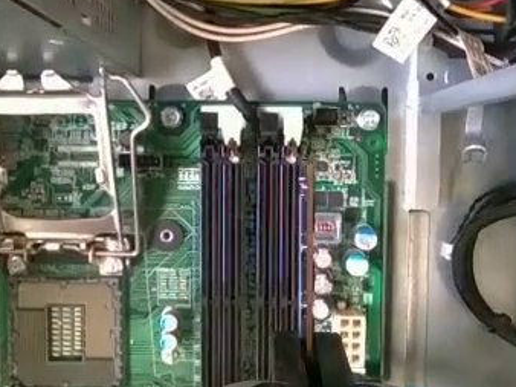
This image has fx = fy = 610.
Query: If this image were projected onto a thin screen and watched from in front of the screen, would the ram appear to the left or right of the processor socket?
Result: right
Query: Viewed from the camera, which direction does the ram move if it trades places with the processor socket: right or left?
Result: left
